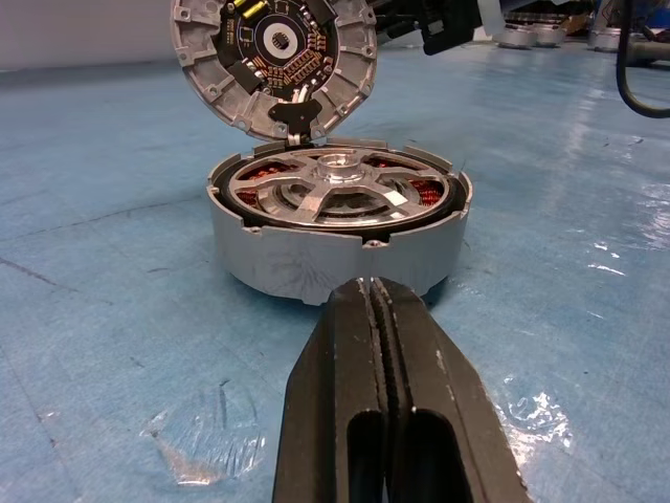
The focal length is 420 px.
**I want to know how far the point at (27, 253) is from the camera. Report lengths in millimeters. Answer in JSON.**
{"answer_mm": 166}

**I want to know how far the point at (326, 104) is from the camera. Report lengths in millimeters. Answer in JSON.**
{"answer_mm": 189}

**I want to know how far the point at (555, 100) is from the camera. Report lengths in millimeters. Answer in JSON.**
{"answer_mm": 421}

**I want to know how far the point at (381, 179) is from the camera. Report lengths in millimeters. Answer in JSON.**
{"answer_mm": 155}

**I want to know how far the point at (523, 195) is from the camera. Report lengths in millimeters. Answer in JSON.**
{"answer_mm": 227}

**I want to know how far the point at (507, 178) is from the camera. Report lengths in millimeters. Answer in JSON.**
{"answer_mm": 244}

